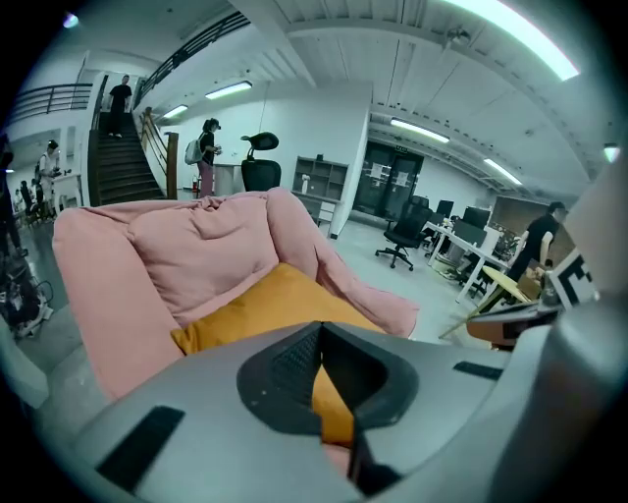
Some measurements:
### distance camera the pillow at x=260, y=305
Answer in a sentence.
From the lens, the pillow at x=260, y=305 is about 0.268m away.

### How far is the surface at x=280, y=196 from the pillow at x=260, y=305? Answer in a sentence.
Taking depth into account, the surface at x=280, y=196 and the pillow at x=260, y=305 are 0.362m apart.

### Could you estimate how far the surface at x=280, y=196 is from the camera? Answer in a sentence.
The surface at x=280, y=196 has a depth from the camera of 0.484m.

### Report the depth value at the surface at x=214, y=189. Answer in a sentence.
The surface at x=214, y=189 sits 2.409m from the camera.

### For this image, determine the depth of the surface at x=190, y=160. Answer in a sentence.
Relative to the camera, the surface at x=190, y=160 sits at a depth of 1.665m.

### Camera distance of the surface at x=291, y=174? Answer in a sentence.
The surface at x=291, y=174 is at a depth of 2.401m.

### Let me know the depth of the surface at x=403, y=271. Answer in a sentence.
The depth at the surface at x=403, y=271 is 2.046m.

